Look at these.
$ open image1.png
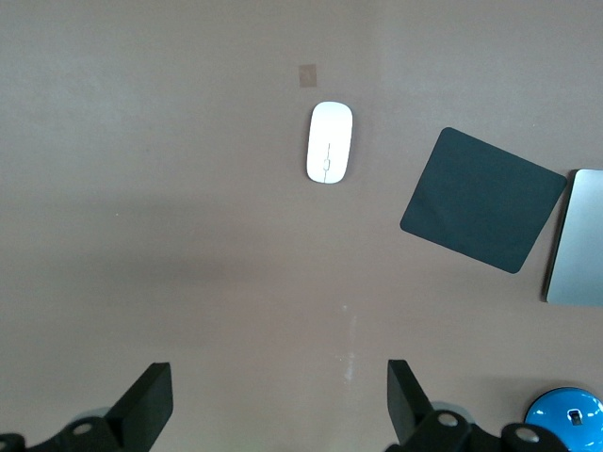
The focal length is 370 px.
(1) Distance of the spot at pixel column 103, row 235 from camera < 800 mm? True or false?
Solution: True
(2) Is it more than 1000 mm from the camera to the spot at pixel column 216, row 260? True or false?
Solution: False
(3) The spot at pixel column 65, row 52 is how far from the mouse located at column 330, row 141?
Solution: My estimate is 382 mm.
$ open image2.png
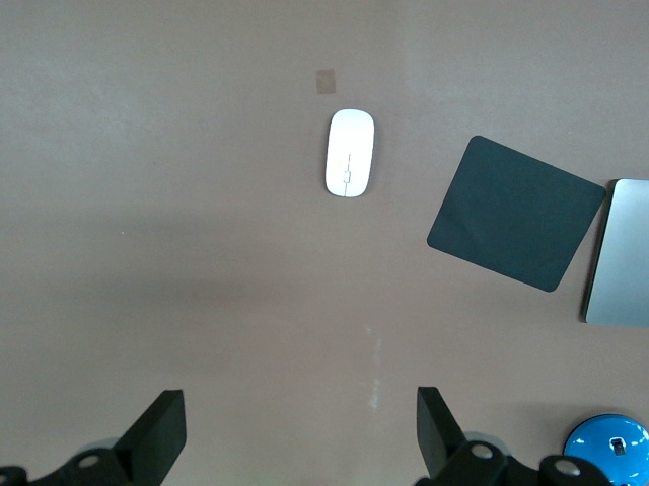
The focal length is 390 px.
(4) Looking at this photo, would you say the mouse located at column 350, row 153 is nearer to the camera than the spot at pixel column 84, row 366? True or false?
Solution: True
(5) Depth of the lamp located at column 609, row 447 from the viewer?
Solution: Looks like 597 mm.
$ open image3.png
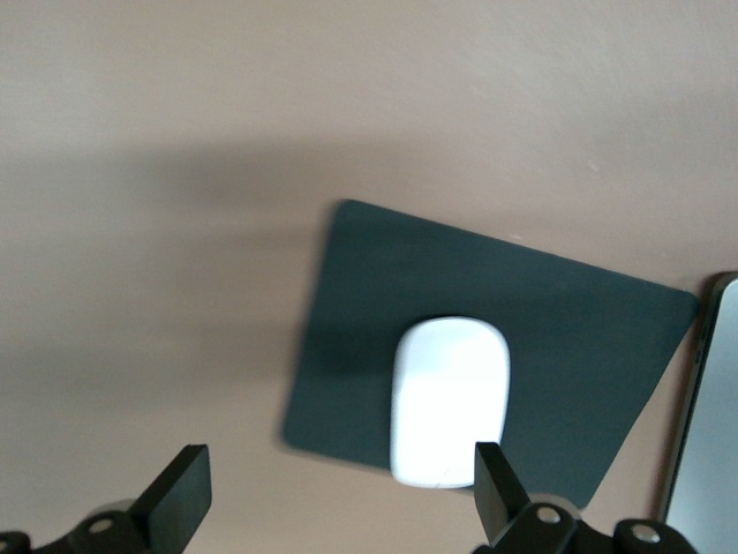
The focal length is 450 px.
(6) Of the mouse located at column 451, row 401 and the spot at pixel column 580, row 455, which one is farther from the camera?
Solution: The spot at pixel column 580, row 455, it's more distant.
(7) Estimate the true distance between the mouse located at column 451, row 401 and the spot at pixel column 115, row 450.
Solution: Best guess: 218 mm.
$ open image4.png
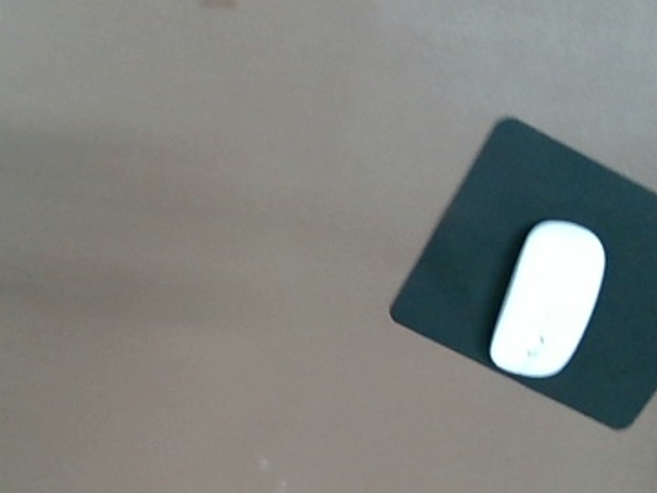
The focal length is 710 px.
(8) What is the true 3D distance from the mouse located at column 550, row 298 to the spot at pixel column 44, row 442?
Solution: I'd say 393 mm.
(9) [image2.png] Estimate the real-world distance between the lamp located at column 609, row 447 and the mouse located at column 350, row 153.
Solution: About 594 mm, straight-line.
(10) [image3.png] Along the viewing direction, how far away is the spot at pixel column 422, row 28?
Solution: The depth is 201 mm.
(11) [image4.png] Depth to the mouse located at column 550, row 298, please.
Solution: Roughly 496 mm.
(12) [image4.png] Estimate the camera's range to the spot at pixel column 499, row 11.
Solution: 477 mm from the camera.
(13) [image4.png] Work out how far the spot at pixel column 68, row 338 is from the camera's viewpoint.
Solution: The spot at pixel column 68, row 338 sits about 513 mm away.
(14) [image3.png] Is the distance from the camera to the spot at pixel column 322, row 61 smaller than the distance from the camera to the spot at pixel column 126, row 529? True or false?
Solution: False
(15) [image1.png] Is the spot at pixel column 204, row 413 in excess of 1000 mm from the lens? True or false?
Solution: False
